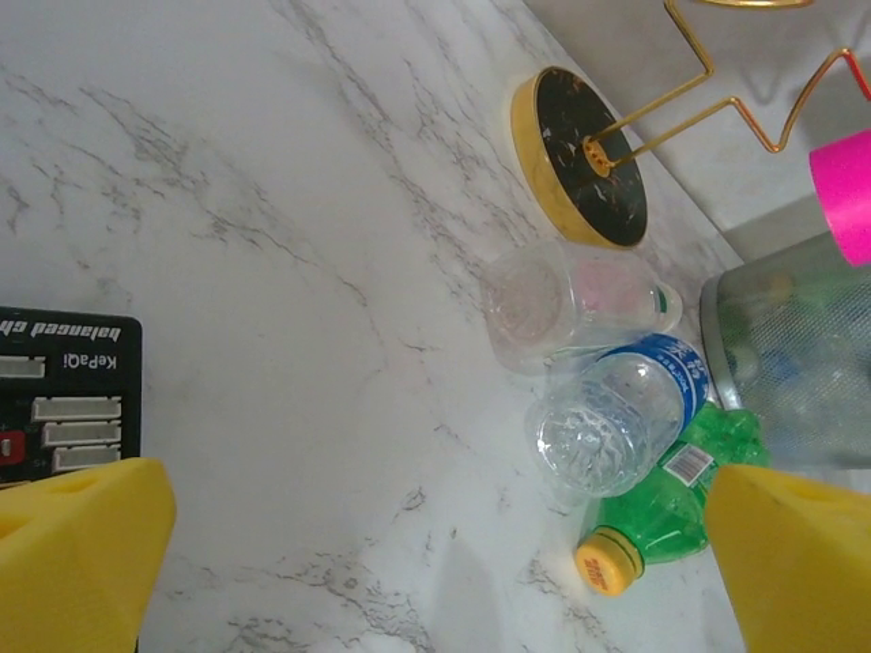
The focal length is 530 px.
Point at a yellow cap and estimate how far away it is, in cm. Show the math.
Position in the image: (609, 562)
Opposite edges: (588, 582), (629, 541)
Size in pixels = sqrt((629 - 588)^2 + (582 - 541)^2) = 58 px
Actual size ≈ 3.2 cm
Depth = focal length * actual size / size in pixels = 530 * 3.2 / 58 = 29.2 cm
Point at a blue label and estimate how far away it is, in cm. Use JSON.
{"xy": [679, 365], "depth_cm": 31.1}
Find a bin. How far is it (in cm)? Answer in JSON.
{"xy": [796, 340], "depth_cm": 44.8}
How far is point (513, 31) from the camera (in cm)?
42.6
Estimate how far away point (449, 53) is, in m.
0.354
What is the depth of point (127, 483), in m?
0.083
